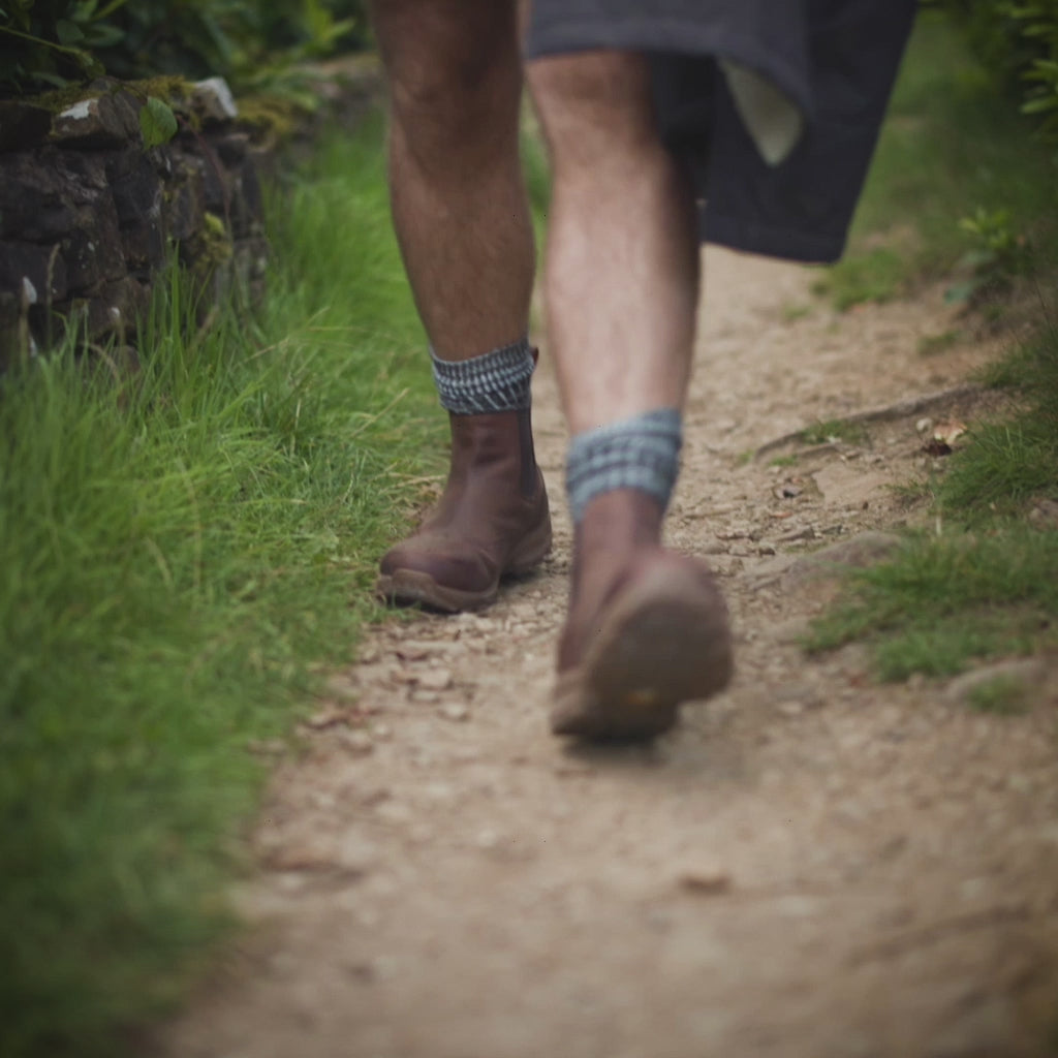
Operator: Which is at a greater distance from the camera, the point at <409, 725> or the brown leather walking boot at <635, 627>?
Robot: point at <409, 725>
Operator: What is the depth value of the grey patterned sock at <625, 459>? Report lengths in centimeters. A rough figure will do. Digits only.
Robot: 145
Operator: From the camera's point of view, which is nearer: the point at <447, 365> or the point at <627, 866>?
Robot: point at <627, 866>
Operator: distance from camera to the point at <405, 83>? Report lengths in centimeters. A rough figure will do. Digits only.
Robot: 176
